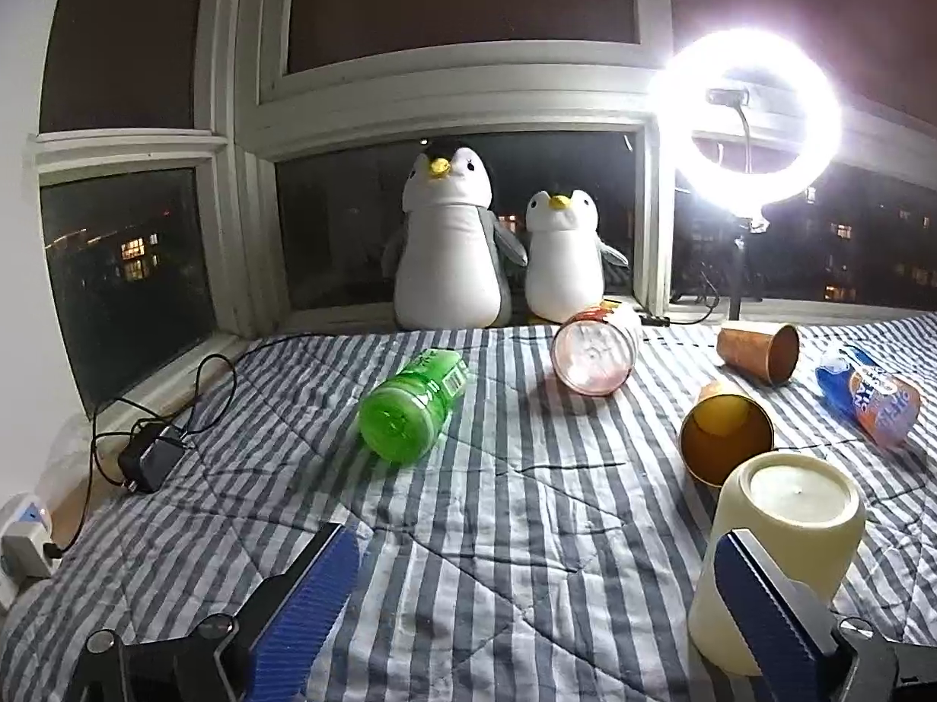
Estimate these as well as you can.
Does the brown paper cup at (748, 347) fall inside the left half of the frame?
No

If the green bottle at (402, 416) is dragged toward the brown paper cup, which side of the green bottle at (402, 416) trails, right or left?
Left

